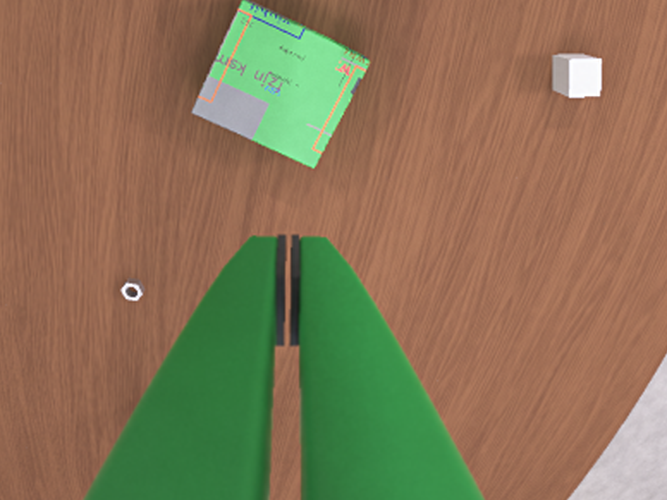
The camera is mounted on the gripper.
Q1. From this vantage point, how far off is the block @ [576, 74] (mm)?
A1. Its depth is about 336 mm.

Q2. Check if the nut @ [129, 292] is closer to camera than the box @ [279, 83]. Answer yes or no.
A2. no

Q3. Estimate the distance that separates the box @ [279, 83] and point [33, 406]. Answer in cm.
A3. ~41.7 cm

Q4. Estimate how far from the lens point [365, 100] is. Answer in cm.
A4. I'd say 36.2 cm.

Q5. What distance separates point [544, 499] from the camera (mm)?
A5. Maybe 605 mm.

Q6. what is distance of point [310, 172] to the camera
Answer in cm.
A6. 38.4 cm from the camera.

